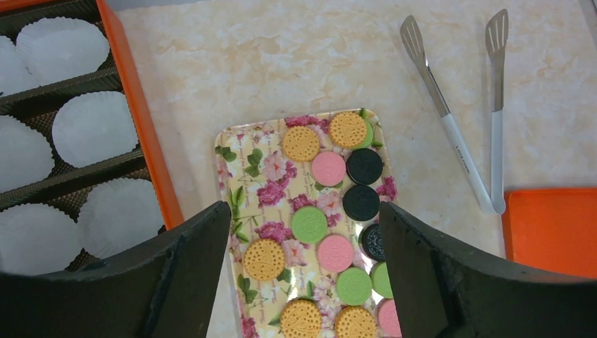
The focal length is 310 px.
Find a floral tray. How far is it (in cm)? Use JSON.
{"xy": [268, 184], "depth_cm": 38.2}
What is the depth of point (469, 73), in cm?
44.5
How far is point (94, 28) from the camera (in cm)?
39.6
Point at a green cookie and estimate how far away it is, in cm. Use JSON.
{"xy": [380, 277], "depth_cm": 36.9}
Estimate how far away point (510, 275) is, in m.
0.06
